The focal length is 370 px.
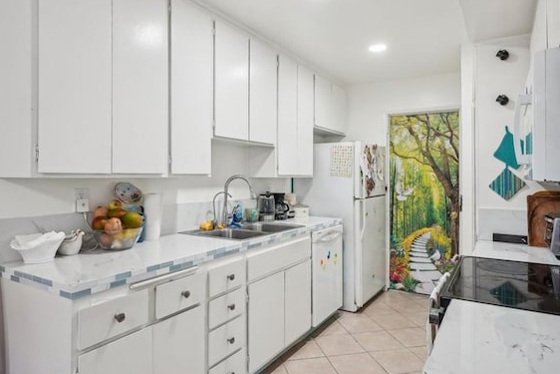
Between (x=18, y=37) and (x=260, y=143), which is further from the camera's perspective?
(x=260, y=143)

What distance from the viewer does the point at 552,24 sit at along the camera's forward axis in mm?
1320

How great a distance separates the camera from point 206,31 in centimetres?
233

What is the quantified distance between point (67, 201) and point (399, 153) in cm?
344

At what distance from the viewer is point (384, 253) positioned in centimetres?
423

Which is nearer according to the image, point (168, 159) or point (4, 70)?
point (4, 70)

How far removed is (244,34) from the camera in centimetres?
269

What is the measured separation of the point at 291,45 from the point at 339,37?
1.37 ft

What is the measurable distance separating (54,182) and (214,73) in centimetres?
116

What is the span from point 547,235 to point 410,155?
217 cm

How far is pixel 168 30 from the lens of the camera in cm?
208

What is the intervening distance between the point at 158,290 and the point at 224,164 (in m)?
1.51

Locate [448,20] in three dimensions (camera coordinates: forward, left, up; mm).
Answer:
(2553, -1194, 1178)

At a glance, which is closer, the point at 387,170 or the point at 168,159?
the point at 168,159

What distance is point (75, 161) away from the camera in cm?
165

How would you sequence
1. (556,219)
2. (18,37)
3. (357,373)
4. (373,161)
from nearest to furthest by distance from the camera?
(18,37) < (556,219) < (357,373) < (373,161)

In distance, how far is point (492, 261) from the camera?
1.84 meters

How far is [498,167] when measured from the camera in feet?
8.33

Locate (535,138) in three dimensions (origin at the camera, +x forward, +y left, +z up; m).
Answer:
(1.21, -0.85, 0.16)

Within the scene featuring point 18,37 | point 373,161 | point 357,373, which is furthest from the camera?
point 373,161

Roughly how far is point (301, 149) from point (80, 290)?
2.38 metres

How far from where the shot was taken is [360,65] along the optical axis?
3.62 metres

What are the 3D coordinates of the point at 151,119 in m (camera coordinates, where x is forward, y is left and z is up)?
(1.99, 0.70, 0.37)
